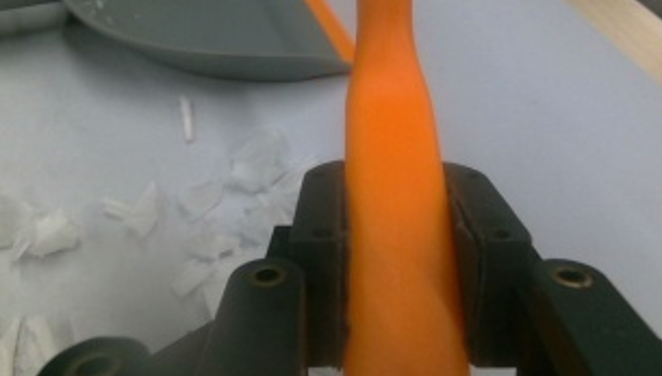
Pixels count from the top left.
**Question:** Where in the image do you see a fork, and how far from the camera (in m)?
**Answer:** No fork in this image.

**Question:** what is distance of the hand brush to the camera
(in m) Round it. Number only.
**Answer:** 0.09

**Question:** So how far away from us is the surface at x=96, y=109 in this picture? (in m) Round it. Number only.
**Answer:** 0.24

**Question:** How far from the camera would you say the surface at x=187, y=35 is? (in m) Round it. Number only.
**Answer:** 0.28

**Question:** In terms of distance from the camera, does the grey dustpan at x=185, y=1 exceed the surface at x=11, y=196?
**Answer:** Yep.

